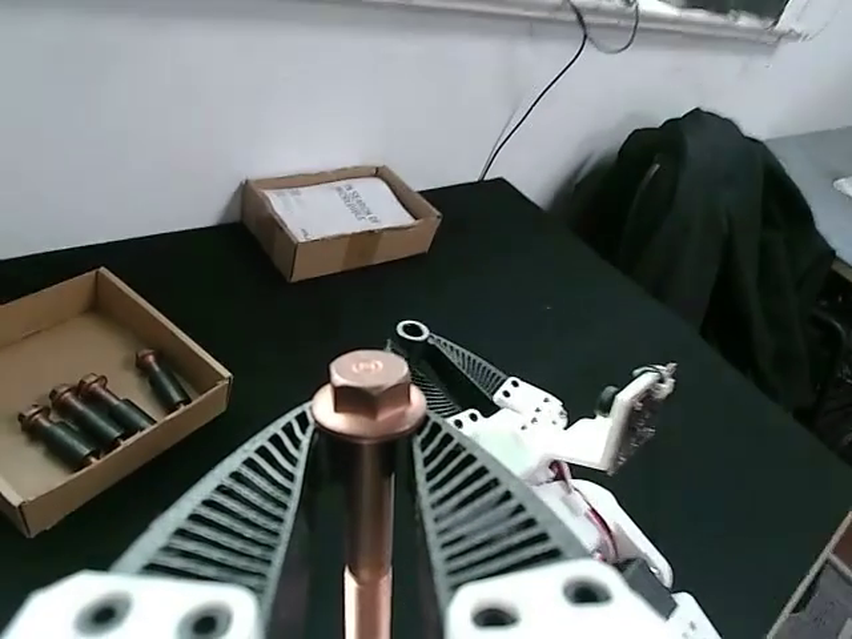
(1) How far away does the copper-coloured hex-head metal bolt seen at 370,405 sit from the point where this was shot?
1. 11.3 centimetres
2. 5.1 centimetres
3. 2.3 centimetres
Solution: 1. 11.3 centimetres
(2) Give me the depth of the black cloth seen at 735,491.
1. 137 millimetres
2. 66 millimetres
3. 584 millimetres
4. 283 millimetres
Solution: 3. 584 millimetres
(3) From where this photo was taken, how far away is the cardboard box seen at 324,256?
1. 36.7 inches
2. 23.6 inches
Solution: 2. 23.6 inches
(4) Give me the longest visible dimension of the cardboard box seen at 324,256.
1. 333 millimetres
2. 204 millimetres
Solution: 2. 204 millimetres
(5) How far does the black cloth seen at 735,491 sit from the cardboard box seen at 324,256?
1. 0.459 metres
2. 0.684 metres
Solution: 1. 0.459 metres
